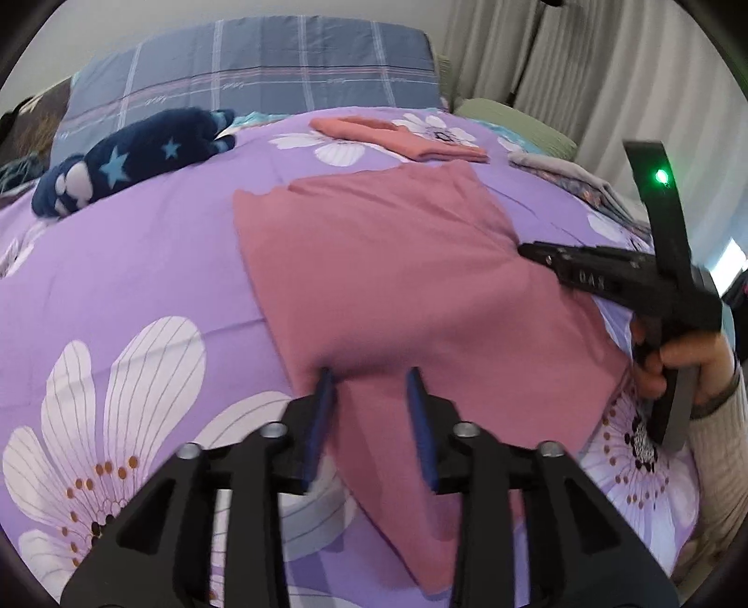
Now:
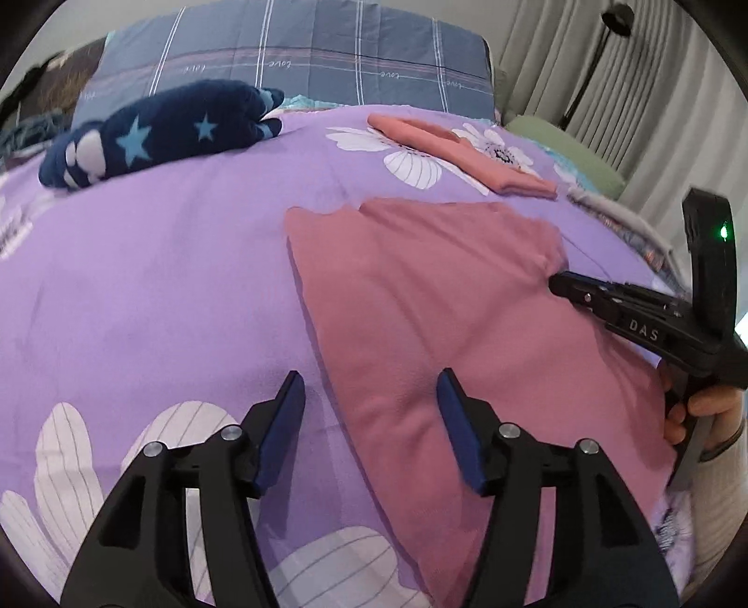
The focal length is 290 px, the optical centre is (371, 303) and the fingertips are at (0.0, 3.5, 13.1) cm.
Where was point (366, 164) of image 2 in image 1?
[300, 156]
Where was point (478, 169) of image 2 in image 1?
[403, 146]
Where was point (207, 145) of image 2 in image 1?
[173, 163]
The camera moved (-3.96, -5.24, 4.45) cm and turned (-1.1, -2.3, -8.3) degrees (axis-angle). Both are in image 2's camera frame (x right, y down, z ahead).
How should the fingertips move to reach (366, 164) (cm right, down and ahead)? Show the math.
Match in image 1: (300, 156)
Lens distortion: too large to triangulate
Depth ≈ 24.5 cm
Right of the camera ≈ -0.5 cm
Down from the camera ≈ -12.9 cm
Offset = (right, down, depth) − fingertips = (-0.5, -12.9, 24.5) − (0.0, 3.5, 13.1) = (-0.5, -16.4, 11.4) cm
Would closing now pinch that exact spot? no
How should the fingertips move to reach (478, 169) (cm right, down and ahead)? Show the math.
Match in image 1: (403, 146)
Lens distortion: too large to triangulate
Depth ≈ 28.4 cm
Right of the camera ≈ 11.9 cm
Down from the camera ≈ -15.1 cm
Offset = (right, down, depth) − fingertips = (11.9, -15.1, 28.4) − (0.0, 3.5, 13.1) = (11.9, -18.6, 15.3) cm
Would closing now pinch that exact spot? no
